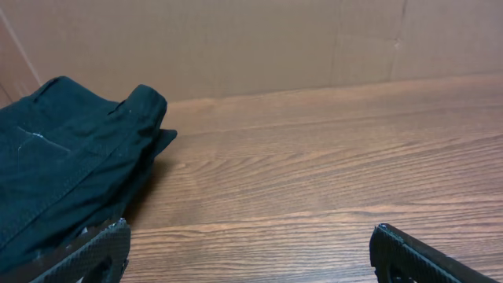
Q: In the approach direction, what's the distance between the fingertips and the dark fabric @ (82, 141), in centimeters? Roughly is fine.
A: Around 18cm.
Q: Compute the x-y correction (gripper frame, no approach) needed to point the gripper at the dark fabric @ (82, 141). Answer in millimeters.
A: 183mm left and 48mm down.
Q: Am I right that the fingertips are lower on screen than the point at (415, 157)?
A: Yes.
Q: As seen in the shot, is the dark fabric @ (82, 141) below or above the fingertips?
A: Above.
